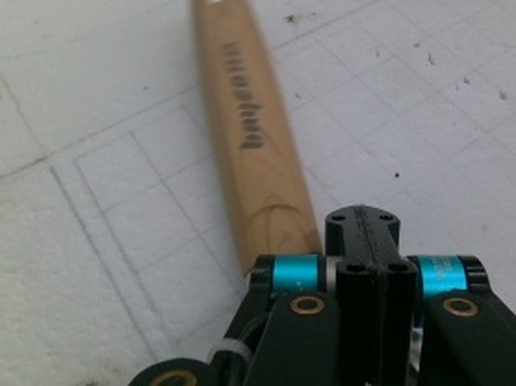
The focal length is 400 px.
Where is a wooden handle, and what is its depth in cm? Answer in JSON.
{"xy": [266, 190], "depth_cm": 9.9}
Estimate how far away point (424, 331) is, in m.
0.072
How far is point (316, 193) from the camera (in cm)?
12.9
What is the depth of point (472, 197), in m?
0.129
